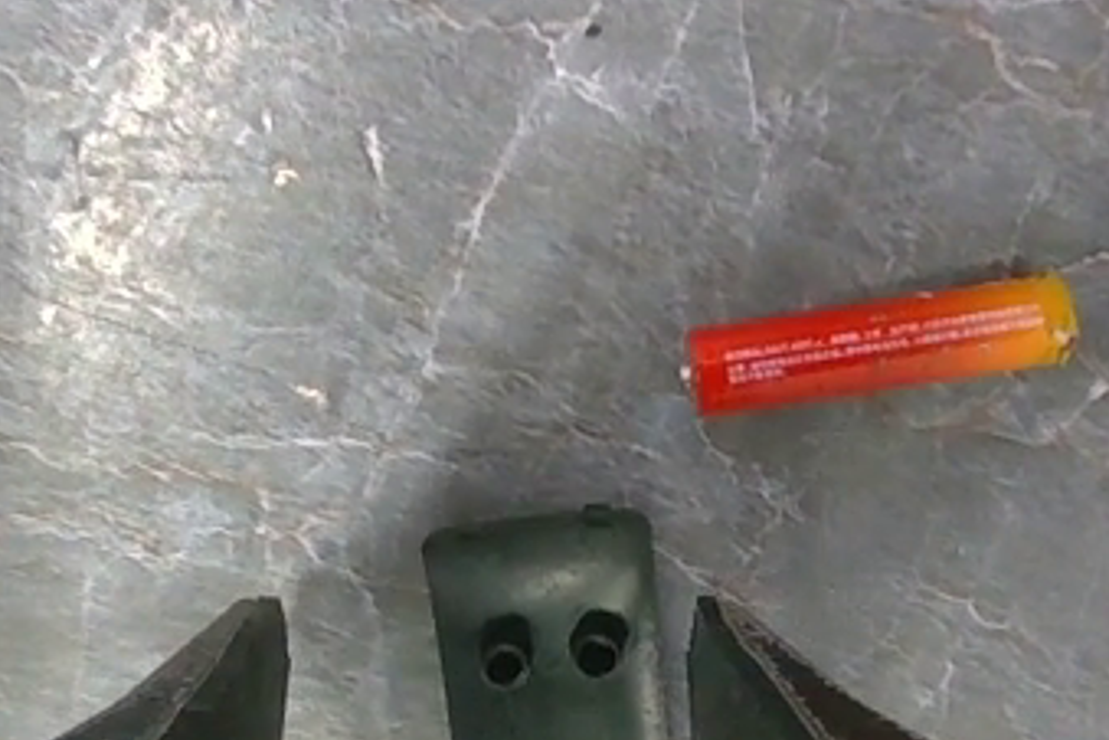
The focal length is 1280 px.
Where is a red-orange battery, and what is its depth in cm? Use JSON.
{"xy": [1012, 325], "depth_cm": 14.1}
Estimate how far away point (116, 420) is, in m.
0.156
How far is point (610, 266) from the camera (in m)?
0.151
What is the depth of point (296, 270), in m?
0.152
